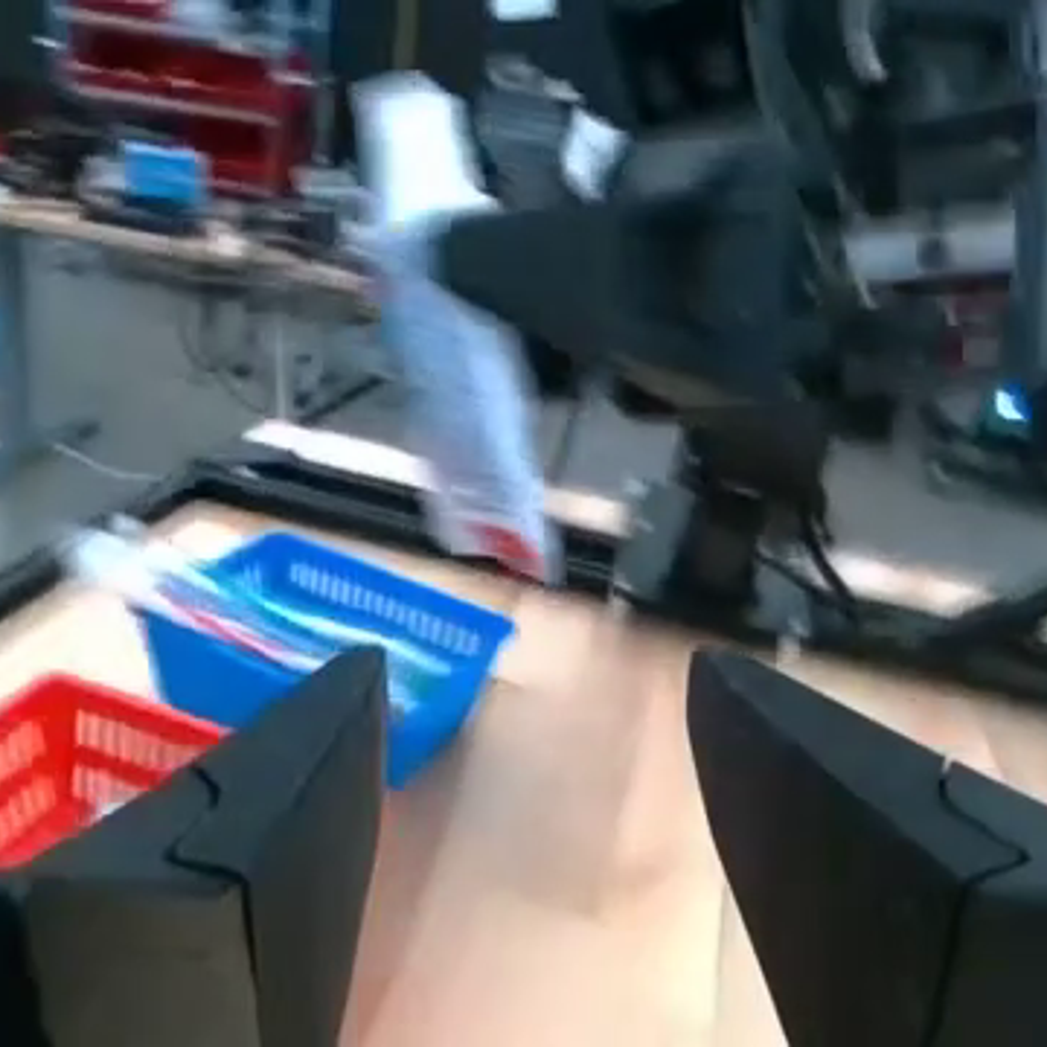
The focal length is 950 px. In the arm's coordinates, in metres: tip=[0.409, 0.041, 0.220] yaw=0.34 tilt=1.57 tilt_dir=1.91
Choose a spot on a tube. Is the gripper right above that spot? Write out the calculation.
Tube: at (458, 364)
Spot straight below the gripper: below the picture
Error right in the picture ≈ -0.015 m
Error up in the picture ≈ 0.088 m
Picture right, in the arm's axes = (cos(yaw), sin(yaw)) = (cos(0.34), sin(0.34)) = (0.943, 0.333)
Picture up, in the arm's axes = (-sin(yaw), cos(yaw)) = (-0.333, 0.943)
Move = error right × picture right + error up × picture up = -0.015 × (0.943, 0.333) + 0.088 × (-0.333, 0.943) = (-0.043, 0.078) m
Goal = tip + move = (0.409, 0.041) + (-0.043, 0.078) = (0.366, 0.119) m
Length of the move = √((-0.043)² + 0.078²) = 0.089 m
Lined up (within 0.02 m)? 0.089 ≥ 0.02, so no
